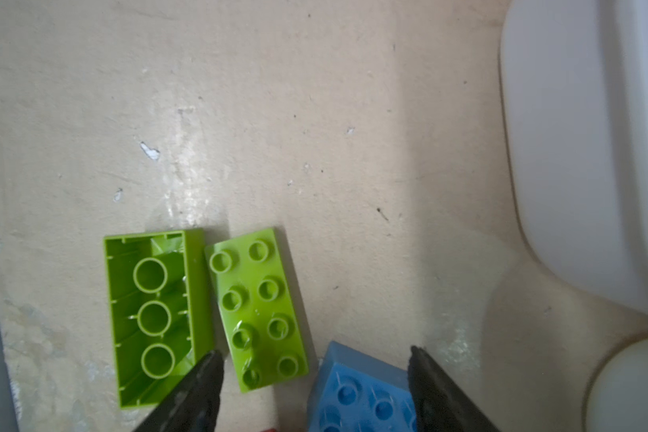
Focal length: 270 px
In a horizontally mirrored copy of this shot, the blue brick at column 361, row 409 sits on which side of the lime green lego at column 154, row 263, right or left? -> left
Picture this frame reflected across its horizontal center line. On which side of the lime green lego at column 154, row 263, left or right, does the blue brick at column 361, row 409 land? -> right
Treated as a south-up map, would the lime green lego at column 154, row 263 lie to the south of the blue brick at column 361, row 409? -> yes
